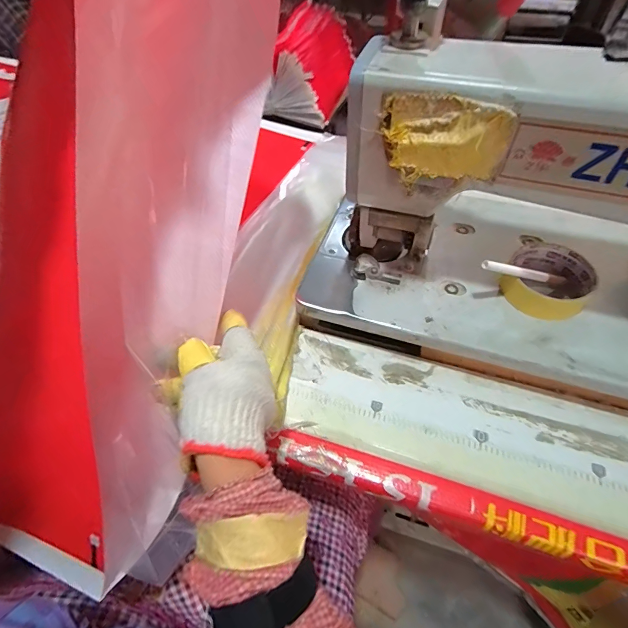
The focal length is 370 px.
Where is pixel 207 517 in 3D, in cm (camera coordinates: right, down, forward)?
(-6.6, 12.6, 23.1)

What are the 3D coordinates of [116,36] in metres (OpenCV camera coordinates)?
(-0.121, -0.171, 0.230)

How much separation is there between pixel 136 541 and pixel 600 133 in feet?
1.46

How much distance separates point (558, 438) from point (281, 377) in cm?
27.3

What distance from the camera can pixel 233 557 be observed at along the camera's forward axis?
221 millimetres

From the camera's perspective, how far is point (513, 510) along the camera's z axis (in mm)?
314

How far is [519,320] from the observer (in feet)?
1.21

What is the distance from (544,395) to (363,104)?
12.81 inches

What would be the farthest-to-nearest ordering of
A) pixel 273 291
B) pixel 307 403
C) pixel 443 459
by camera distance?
pixel 273 291 > pixel 307 403 > pixel 443 459

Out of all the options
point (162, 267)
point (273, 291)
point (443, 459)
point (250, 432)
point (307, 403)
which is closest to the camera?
point (250, 432)

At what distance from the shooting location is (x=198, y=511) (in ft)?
0.76

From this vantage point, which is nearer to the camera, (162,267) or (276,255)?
(162,267)

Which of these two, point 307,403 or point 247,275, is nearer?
point 307,403

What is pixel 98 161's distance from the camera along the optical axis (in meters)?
0.26

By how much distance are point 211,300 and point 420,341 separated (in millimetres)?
206

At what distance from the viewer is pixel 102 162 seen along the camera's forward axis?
0.846 feet

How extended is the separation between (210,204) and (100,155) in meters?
0.08

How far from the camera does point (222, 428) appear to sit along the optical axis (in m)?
0.25

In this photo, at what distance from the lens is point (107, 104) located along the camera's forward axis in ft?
0.80

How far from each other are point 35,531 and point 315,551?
28.6 centimetres

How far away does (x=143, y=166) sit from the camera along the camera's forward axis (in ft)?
0.90

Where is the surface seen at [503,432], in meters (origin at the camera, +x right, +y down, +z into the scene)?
(0.181, 0.114, 0.358)
